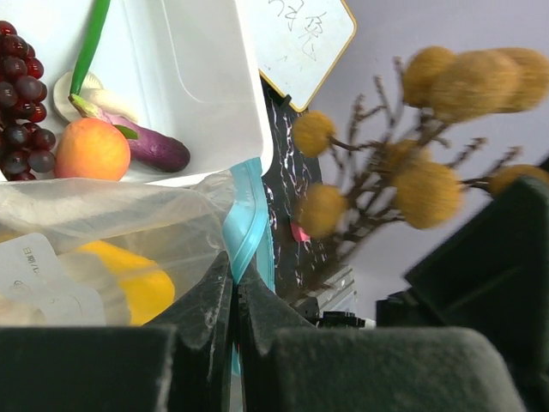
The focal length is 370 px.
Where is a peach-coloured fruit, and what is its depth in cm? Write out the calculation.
Position in the image: (93, 150)
Endpoints: (59, 146), (130, 151)
Span in the image = sqrt((130 - 59)^2 + (151 - 146)^2) = 71 px
Real span: about 6.4 cm
Distance = focal length * real span / span in the image = 370 * 6.4 / 71 = 33.4 cm
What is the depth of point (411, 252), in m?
0.81
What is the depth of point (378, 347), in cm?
3.3
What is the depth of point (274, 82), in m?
0.68
